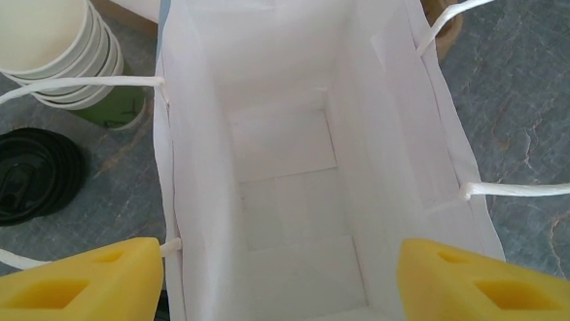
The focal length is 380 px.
Q: Were the loose black lid dragged directly toward the gripper, would it drift left or right in this view?
A: right
Q: Suppose a robot must pull the loose black lid, not push it, so it lines up with the image centre. Which side of the loose black lid should the gripper hold, left or right?
A: right
